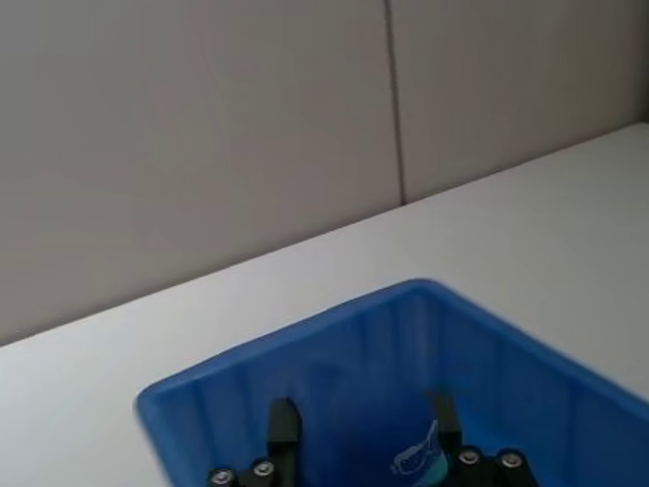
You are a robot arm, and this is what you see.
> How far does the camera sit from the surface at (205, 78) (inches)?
about 19.5in
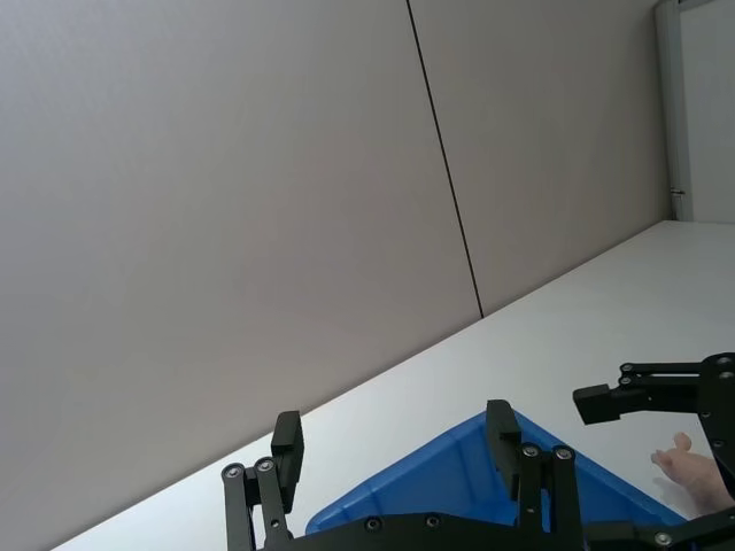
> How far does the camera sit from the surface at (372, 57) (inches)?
about 20.7in
